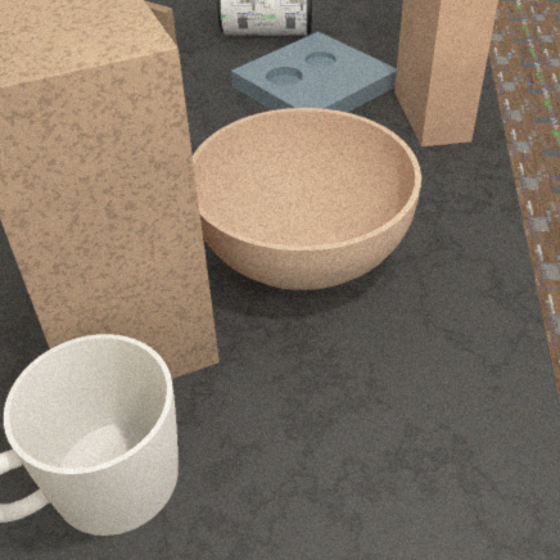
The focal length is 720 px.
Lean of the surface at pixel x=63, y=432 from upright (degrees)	6 degrees
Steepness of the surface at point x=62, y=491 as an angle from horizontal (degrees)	86 degrees
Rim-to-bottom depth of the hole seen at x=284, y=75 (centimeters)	1 cm
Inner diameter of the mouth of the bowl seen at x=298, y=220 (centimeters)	17 cm
